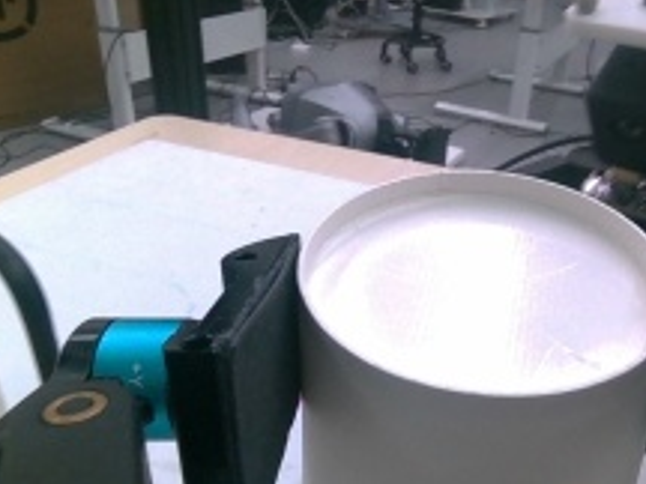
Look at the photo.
In terms of distance to the camera, which is greater: the spot at pixel (393, 1) or the spot at pixel (623, 34)?
Answer:
the spot at pixel (393, 1)
Length of the straight line joining the spot at pixel (393, 1) and the spot at pixel (195, 336), in centimetres?
Answer:
about 415.6 cm
Which is closer: the spot at pixel (267, 479), the spot at pixel (16, 46)?
Answer:
the spot at pixel (267, 479)
Need the closer of the spot at pixel (641, 70) and the spot at pixel (195, 336) to the camera.
Answer:
the spot at pixel (195, 336)
Is distance camera to the spot at pixel (261, 315) smaller than 3.4 cm? (Y/N)
Answer:
N
